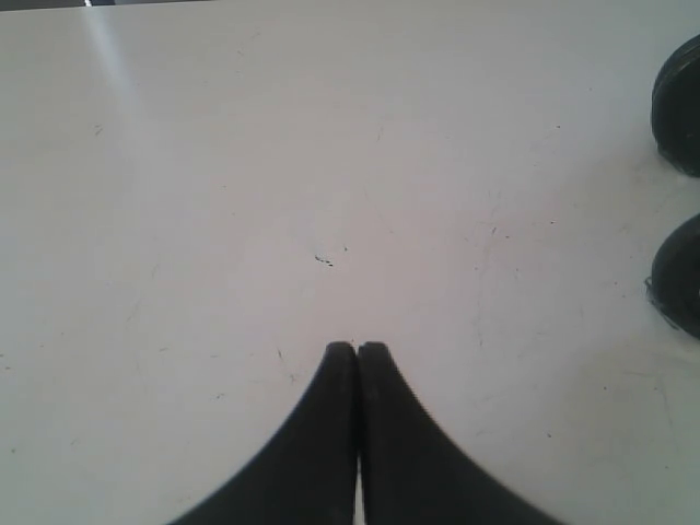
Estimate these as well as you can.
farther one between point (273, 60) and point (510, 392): Point (273, 60)
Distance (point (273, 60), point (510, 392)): 41 centimeters
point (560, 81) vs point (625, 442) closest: Point (625, 442)
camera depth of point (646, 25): 56 centimeters
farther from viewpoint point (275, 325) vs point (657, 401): Point (275, 325)
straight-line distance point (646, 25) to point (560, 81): 17 centimeters
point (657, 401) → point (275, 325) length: 18 centimeters
